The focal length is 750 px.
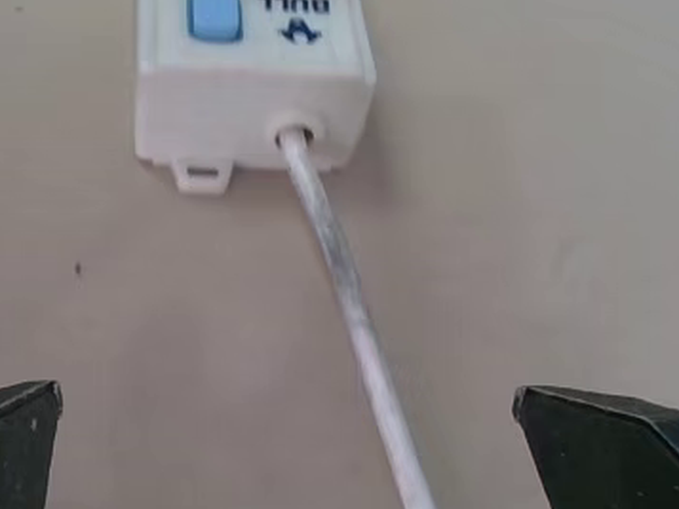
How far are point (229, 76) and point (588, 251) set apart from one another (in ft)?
0.388

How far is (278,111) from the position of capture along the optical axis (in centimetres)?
18.9

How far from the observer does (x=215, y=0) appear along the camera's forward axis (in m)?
0.184

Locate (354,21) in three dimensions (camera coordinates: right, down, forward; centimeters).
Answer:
(0.3, -5.8, 19.8)

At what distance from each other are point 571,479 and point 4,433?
0.221ft

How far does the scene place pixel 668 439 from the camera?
7.7cm

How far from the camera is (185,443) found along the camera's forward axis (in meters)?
0.153

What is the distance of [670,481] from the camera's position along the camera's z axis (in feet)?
0.246

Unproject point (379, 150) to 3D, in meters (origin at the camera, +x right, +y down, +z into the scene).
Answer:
(0.011, -0.030, 0.232)

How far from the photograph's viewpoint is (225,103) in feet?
0.603

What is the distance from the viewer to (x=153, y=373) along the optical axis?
164mm

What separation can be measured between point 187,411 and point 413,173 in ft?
0.346

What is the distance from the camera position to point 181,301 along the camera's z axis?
18.0 cm

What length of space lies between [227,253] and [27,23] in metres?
0.099

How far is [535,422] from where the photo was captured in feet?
0.347

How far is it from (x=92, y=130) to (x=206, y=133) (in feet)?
0.129

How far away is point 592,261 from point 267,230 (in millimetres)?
96

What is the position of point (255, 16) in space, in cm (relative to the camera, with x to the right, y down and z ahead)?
(-2.1, -5.8, 18.9)
